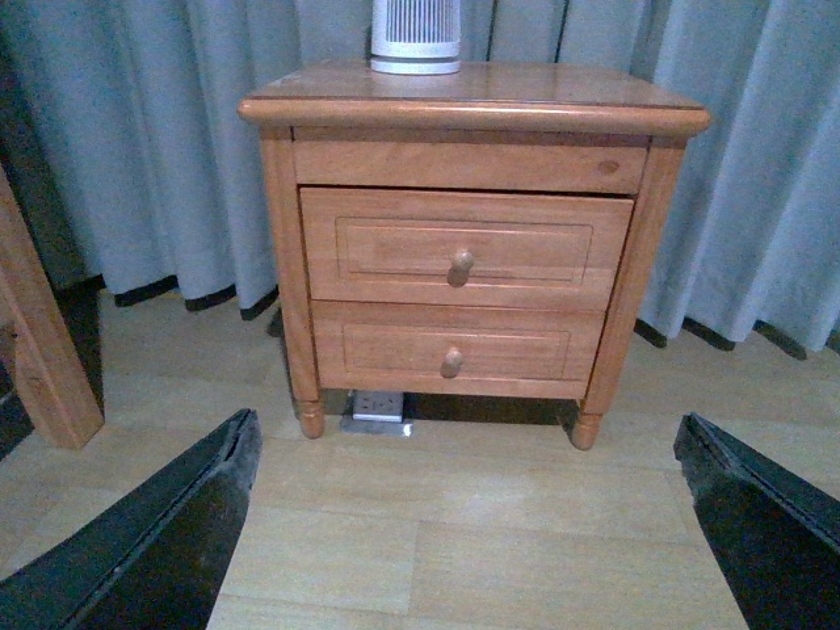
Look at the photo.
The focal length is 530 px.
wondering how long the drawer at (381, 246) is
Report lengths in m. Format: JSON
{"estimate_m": 0.346}

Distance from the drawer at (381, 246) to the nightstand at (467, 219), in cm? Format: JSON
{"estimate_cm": 9.8}

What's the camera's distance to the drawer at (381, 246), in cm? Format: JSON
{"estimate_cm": 57.5}

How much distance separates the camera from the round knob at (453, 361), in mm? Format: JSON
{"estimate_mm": 642}

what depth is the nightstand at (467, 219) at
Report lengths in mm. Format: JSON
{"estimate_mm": 556}

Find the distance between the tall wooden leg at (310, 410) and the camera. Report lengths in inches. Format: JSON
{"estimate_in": 28.9}

